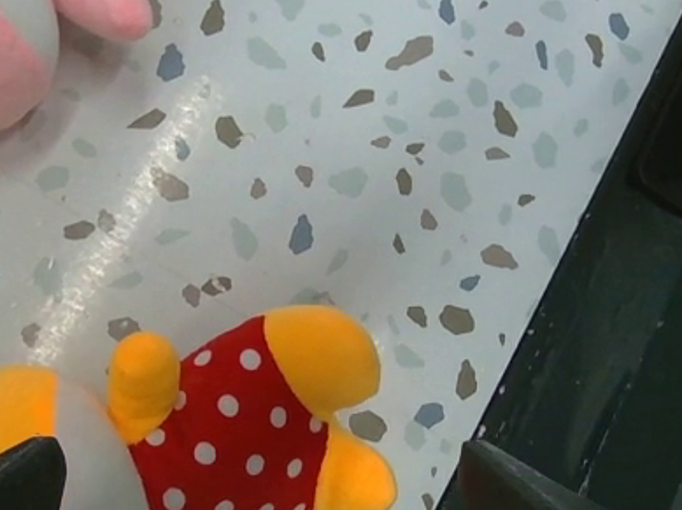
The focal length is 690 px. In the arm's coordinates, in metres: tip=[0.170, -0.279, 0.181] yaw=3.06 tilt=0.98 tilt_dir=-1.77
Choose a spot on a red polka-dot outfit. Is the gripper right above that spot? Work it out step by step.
Red polka-dot outfit: at (228, 467)
Where the gripper would land: (221, 442)
Error right in the image ≈ 0.003 m
Error up in the image ≈ -0.010 m
Image right, in the arm's axes = (cos(yaw), sin(yaw)) = (cos(3.06), sin(3.06)) = (-0.997, 0.082)
Image up, in the arm's axes = (-sin(yaw), cos(yaw)) = (-0.082, -0.997)
Move = error right · image right + error up · image up = 0.003 · (-0.997, 0.082) + (-0.010) · (-0.082, -0.997) = (-0.002, 0.010) m
New position = tip + move = (0.170, -0.279) + (-0.002, 0.010) = (0.168, -0.269) m
Distance to move = √((-0.002)² + 0.010²) = 0.010 m
Lined up (within 0.02 m)? 0.010 < 0.02, so yes
